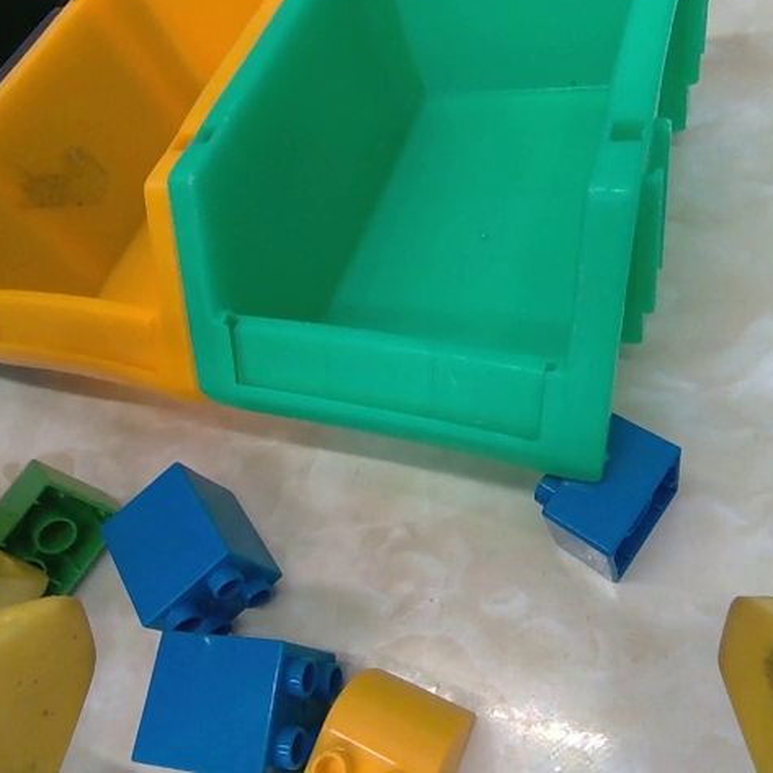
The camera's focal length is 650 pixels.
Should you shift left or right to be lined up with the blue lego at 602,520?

For the blue lego at 602,520, it's right.

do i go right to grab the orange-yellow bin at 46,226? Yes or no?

No.

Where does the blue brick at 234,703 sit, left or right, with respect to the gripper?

I'm going with left.

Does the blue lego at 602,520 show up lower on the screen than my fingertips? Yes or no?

No.

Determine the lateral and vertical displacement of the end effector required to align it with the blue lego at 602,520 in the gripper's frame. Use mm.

Aligning the claw with the blue lego at 602,520 in gripper coordinates takes 46 millimetres right and 20 millimetres down.

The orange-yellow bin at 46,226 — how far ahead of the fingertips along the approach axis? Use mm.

I'd say 196 millimetres.

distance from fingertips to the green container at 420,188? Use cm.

20.1 centimetres.

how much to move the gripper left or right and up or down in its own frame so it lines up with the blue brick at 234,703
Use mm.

The gripper should go 43 millimetres left and 67 millimetres down.

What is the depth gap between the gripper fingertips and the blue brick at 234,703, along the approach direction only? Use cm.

It's 4.0 centimetres.

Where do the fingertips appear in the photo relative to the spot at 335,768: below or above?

The fingertips appear above the spot at 335,768 in the photo.

